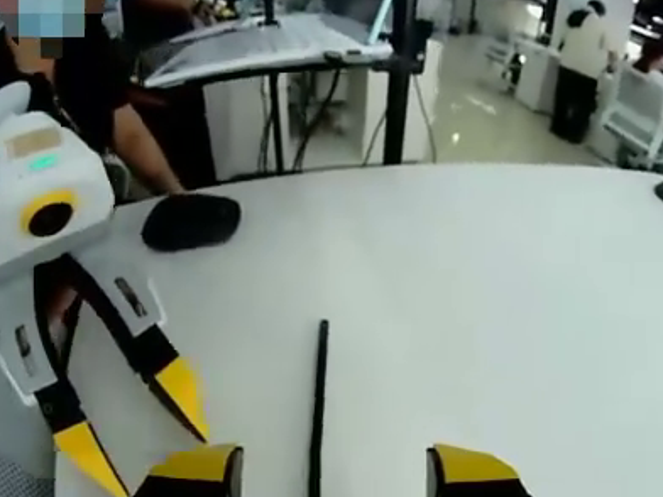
Input: Which is closer: the point near (190, 218), pixel (486, 149)?
Output: point near (190, 218)
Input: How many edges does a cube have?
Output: A cube has twelve edges.
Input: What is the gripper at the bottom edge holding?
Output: It isn't holding anything.
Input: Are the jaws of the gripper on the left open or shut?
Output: They are open.
Input: Checking: how far is pixel (477, 107) from my camera right now, in mm? Number only.
Output: 3109
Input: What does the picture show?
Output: A gripper's yellow-tipped jaws are over a white table with a thin black stick and a dark rounded object on it, beside another yellow-tipped robot gripper, with people and desks in the background.
Input: For this image, determine the depth of pixel (508, 208). [mm] Number only.
Output: 395
